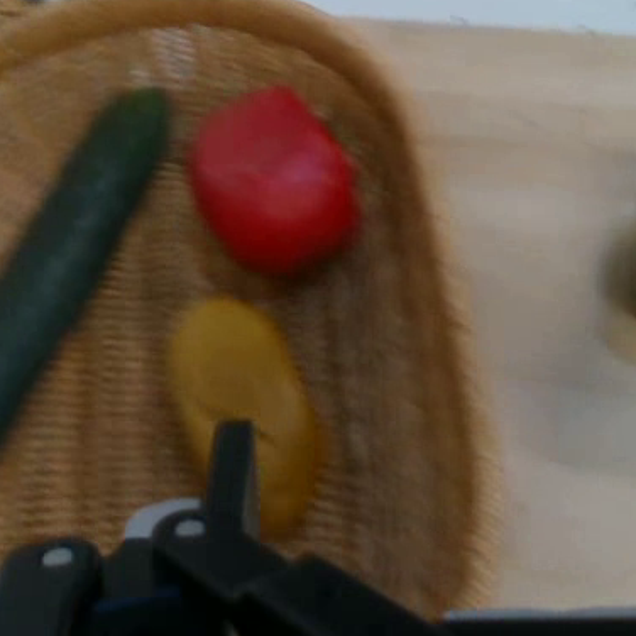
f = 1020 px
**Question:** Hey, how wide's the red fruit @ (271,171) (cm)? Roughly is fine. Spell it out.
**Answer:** six centimetres

